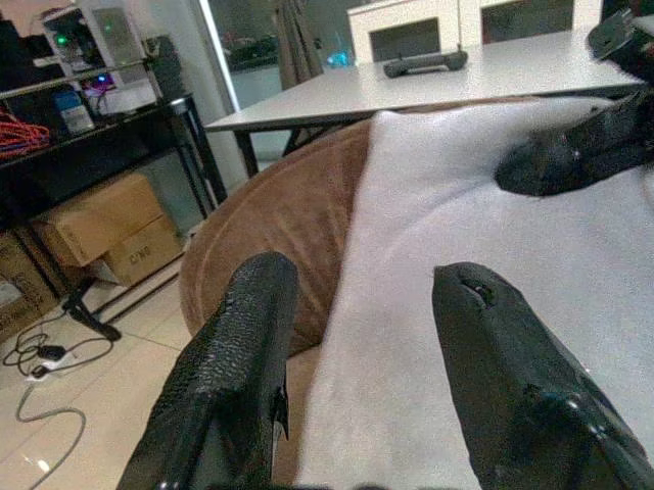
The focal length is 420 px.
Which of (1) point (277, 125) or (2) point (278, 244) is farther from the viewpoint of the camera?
(1) point (277, 125)

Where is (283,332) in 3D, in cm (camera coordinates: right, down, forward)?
(-0.9, 1.6, 7.9)

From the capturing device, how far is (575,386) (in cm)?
6.2

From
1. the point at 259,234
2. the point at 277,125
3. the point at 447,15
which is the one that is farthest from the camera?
the point at 447,15

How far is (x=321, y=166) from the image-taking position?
696mm

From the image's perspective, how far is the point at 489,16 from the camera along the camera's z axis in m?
1.10

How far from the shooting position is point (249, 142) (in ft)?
3.29

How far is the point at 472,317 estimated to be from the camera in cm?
7.6

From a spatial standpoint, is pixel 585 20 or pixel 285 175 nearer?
pixel 285 175

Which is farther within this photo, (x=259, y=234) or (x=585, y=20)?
(x=585, y=20)

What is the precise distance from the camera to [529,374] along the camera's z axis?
2.49 inches

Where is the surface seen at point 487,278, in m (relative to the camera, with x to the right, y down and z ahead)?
(0.032, 0.007, 0.086)

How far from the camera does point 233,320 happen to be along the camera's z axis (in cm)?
6.9

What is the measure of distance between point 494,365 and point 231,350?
4.2cm

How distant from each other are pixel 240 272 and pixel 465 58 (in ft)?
3.25

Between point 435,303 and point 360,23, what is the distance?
4.463ft

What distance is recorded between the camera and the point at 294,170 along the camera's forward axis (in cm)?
70.4

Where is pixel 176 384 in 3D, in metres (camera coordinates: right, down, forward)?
(-0.023, 0.021, 0.061)

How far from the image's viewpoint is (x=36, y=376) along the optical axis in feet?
4.48

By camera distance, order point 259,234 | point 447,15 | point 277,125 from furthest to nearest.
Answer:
1. point 447,15
2. point 277,125
3. point 259,234

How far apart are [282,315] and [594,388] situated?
0.05m

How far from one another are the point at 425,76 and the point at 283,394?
3.235ft

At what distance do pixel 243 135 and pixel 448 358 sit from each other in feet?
3.15
